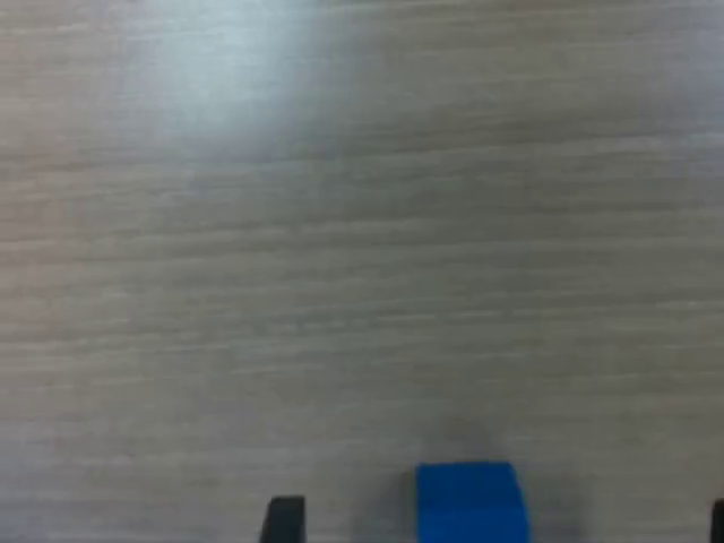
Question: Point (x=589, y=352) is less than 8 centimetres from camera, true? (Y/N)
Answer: N

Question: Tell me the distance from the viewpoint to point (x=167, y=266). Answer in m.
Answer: Looks like 0.185 metres.

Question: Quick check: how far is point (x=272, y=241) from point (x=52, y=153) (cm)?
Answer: Looks like 6.2 centimetres.

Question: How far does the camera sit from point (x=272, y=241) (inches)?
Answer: 7.2 inches or so.

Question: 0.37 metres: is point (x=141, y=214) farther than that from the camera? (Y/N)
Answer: N

